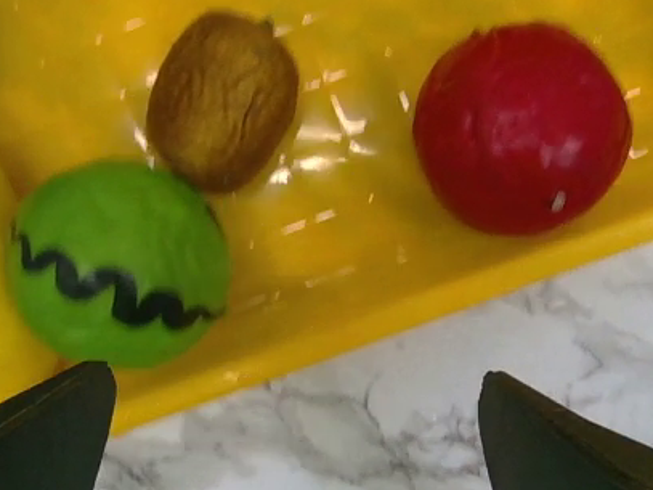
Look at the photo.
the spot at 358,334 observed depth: 22.3 cm.
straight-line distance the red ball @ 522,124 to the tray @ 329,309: 9.6 cm.
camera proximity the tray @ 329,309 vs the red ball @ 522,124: The red ball.
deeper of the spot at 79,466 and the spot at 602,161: The spot at 602,161.
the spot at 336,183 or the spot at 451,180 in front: The spot at 451,180.
